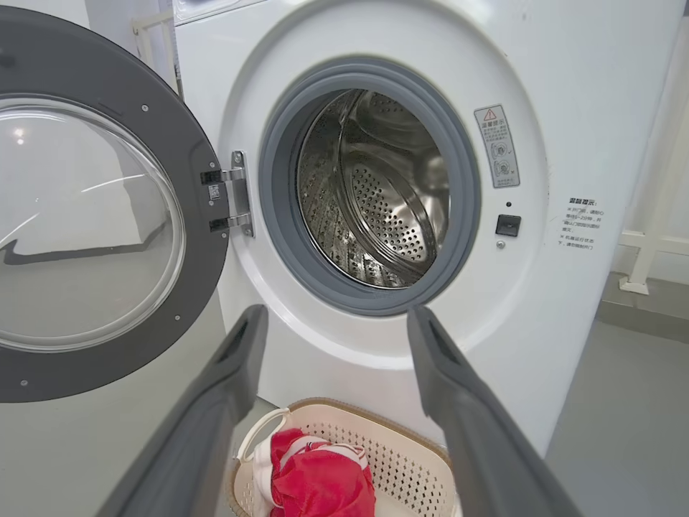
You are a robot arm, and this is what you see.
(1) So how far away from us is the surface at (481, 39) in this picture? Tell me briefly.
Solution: Its depth is about 35.3 centimeters.
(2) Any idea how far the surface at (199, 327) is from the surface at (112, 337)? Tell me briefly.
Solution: The distance is about 63.9 centimeters.
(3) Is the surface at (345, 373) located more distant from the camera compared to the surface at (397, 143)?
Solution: Nope.
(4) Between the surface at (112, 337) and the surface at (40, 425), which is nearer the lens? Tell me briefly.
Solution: The surface at (112, 337).
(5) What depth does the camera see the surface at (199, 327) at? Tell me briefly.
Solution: Looks like 109.4 centimeters.
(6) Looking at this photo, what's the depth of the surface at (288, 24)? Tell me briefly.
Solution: Somewhere near 46.0 centimeters.
